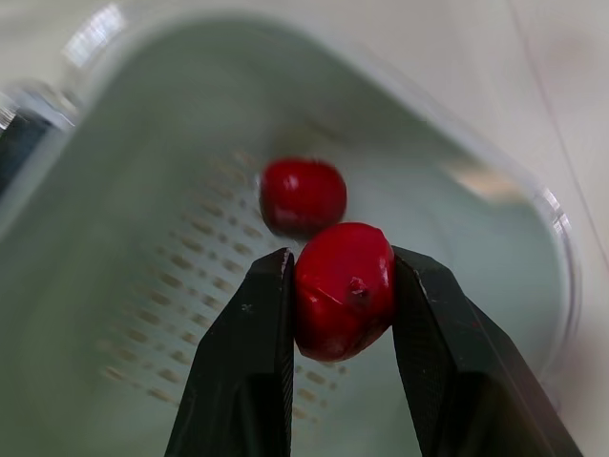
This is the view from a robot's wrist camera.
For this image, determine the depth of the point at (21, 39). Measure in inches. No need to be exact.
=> 5 inches, roughly.
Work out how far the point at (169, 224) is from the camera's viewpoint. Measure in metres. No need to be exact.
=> I'd say 0.15 metres.
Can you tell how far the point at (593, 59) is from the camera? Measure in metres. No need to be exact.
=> Its depth is about 0.21 metres.
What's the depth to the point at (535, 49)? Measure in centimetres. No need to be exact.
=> It's about 20 centimetres away.
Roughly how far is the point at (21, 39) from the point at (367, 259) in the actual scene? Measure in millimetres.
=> ~139 millimetres
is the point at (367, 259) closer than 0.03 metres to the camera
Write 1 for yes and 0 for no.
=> 0
